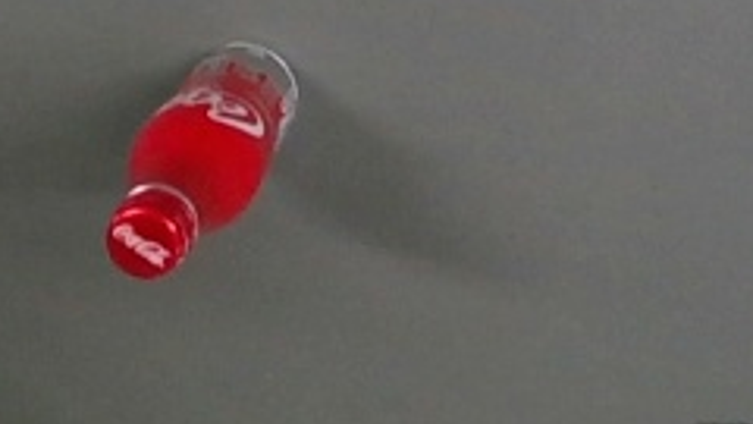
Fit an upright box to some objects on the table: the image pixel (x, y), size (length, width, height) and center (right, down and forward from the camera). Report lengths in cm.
- red plastic bottle: [202, 158]; [4.7, 3.9, 19.2]; [-6.4, -3.4, 50.0] cm

